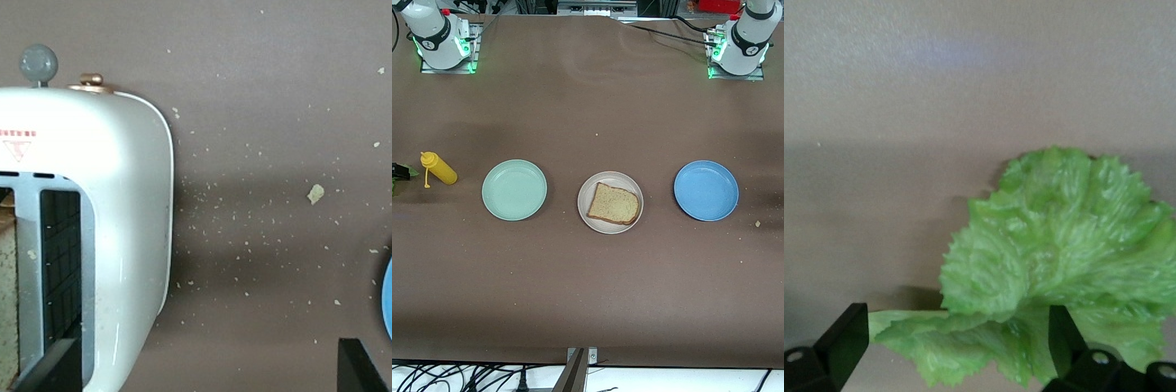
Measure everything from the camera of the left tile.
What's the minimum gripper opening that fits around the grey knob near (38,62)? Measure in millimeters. 23 mm.
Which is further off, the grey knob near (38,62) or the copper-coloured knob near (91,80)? The copper-coloured knob.
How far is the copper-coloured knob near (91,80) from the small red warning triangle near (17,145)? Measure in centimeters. 12.1 cm.
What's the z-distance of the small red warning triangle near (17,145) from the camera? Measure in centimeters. 25.7 cm.
